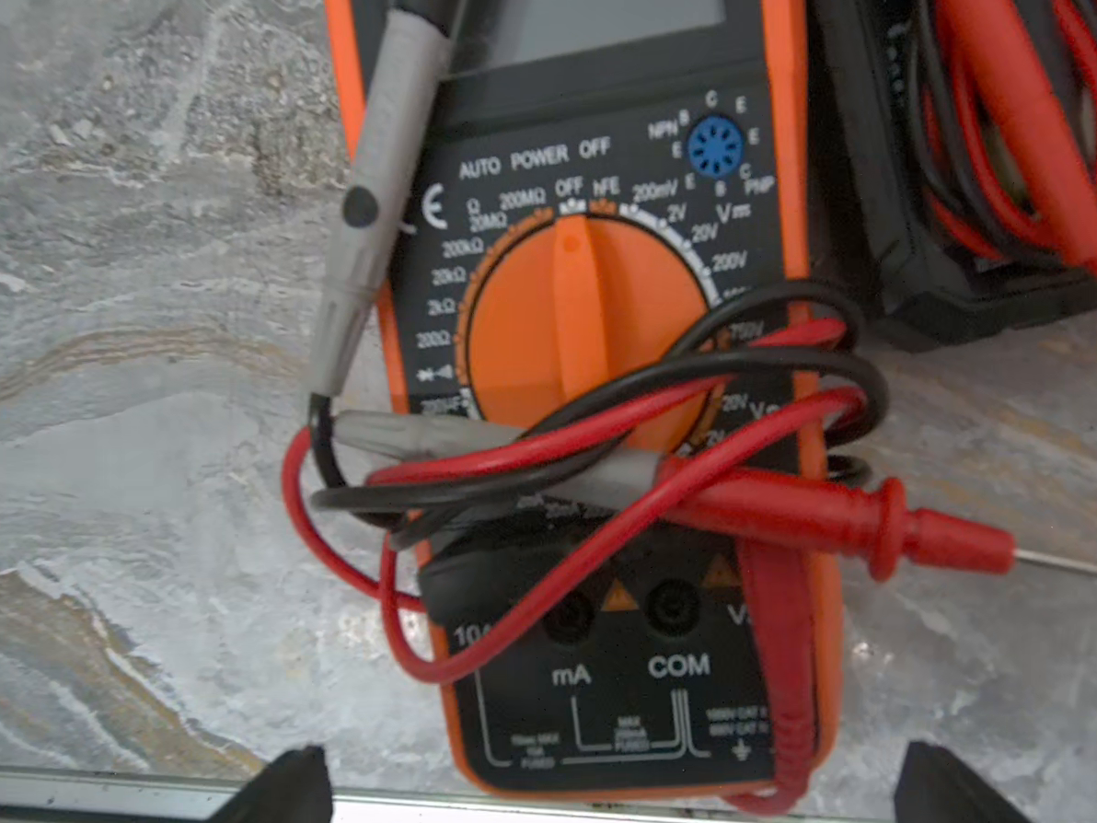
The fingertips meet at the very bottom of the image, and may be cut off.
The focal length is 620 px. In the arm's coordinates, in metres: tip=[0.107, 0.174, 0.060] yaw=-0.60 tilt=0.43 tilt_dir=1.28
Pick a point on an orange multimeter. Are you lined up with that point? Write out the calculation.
Orange multimeter: pixel (583, 318)
Where the gripper would land: (635, 728)
Error right in the picture ≈ -0.009 m
Error up in the picture ≈ 0.068 m
Picture right, in the arm's axes = (cos(yaw), sin(yaw)) = (cos(-0.60), sin(-0.60)) = (0.825, -0.565)
Picture up, in the arm's axes = (-sin(yaw), cos(yaw)) = (0.565, 0.825)
Move = error right · picture right + error up · picture up = -0.009 · (0.825, -0.565) + 0.068 · (0.565, 0.825) = (0.031, 0.061) m
Goal = tip + move = (0.107, 0.174) + (0.031, 0.061) = (0.138, 0.235) m
Distance to move = √(0.031² + 0.061²) = 0.068 m
Lined up (within 0.02 m)? 0.068 ≥ 0.02, so no
